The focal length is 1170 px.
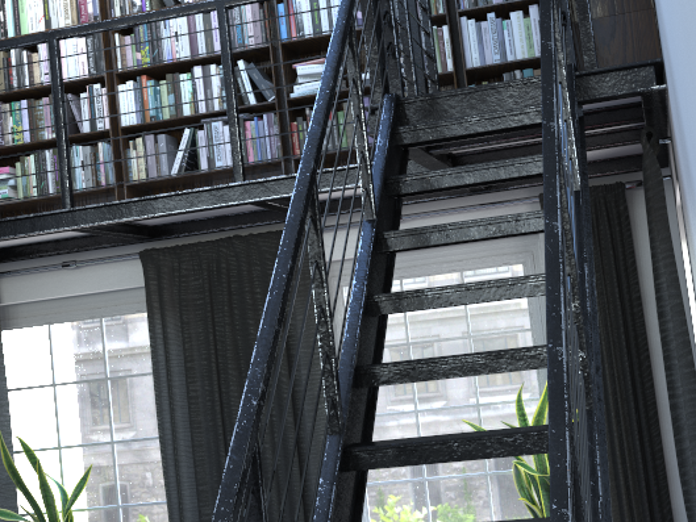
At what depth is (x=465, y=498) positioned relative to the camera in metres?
5.86

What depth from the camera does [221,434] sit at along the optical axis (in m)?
5.93

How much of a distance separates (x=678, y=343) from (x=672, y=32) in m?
1.76

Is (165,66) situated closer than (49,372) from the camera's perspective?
Yes

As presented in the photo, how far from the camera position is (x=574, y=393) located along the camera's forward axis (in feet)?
7.38

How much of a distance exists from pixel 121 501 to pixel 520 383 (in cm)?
225

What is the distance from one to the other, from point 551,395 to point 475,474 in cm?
398

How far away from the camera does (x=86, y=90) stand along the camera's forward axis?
6.27 m

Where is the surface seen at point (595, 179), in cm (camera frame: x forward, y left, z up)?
(560, -120, 39)

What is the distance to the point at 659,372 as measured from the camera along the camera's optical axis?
548 centimetres

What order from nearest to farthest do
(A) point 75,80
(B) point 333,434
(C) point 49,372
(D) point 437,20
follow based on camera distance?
(B) point 333,434, (D) point 437,20, (A) point 75,80, (C) point 49,372

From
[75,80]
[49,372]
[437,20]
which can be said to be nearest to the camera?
[437,20]

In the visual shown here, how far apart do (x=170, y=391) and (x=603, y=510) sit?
3.98 meters

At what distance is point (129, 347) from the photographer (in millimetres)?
6379

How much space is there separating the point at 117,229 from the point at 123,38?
1010 mm

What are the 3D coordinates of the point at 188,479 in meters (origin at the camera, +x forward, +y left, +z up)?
(5.99, 0.81, -1.11)

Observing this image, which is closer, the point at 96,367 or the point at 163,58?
the point at 163,58

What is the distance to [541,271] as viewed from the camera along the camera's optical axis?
19.0 ft

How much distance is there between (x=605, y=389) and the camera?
17.9 feet

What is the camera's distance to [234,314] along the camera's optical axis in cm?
598

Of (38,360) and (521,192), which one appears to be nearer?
(521,192)

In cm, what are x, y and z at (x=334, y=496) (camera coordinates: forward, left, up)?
(250, 3, -50)

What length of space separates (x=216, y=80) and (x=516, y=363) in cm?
349
